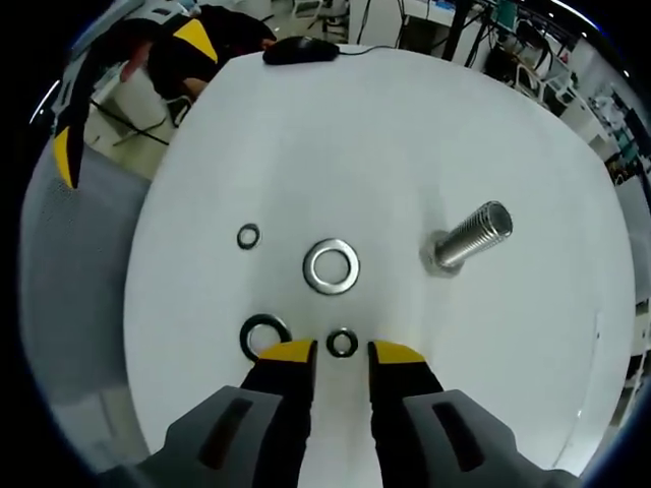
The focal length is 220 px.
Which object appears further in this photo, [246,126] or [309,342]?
[246,126]

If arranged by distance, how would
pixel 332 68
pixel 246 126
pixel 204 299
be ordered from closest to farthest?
pixel 204 299 < pixel 246 126 < pixel 332 68

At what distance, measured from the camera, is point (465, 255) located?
10.1 centimetres

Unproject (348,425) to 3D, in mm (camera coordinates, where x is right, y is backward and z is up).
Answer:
(10, -103, -114)

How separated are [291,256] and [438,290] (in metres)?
0.099

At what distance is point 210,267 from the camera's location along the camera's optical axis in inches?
5.29

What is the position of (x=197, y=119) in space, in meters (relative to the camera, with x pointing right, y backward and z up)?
(-0.160, -0.185, 0.153)

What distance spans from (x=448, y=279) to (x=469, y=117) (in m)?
0.197

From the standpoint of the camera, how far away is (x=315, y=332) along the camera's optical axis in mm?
122

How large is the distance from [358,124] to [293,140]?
5.9 centimetres

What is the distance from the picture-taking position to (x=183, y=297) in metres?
0.128

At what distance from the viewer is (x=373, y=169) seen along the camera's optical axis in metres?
0.154

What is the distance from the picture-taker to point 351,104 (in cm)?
17.8

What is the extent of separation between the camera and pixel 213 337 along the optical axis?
0.396 feet

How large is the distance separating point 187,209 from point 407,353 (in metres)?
0.186

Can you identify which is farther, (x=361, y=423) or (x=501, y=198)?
(x=501, y=198)

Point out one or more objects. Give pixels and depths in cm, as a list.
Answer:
- small washer [342,343]: 12.0 cm
- bolt [468,239]: 8.9 cm
- large washer [331,265]: 13.4 cm

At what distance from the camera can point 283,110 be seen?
0.178 metres
